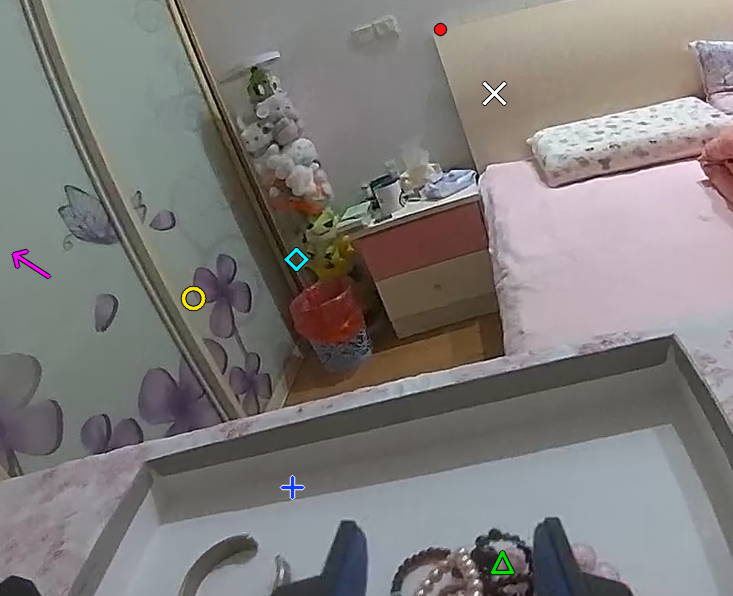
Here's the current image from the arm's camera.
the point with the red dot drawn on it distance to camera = 1.97 metres.
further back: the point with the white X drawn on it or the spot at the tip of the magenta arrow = The point with the white X drawn on it.
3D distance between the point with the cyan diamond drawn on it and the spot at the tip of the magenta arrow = 1.32 metres.
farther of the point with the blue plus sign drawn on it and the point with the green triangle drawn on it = The point with the blue plus sign drawn on it.
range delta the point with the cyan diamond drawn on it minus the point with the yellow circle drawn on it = 0.60 metres.
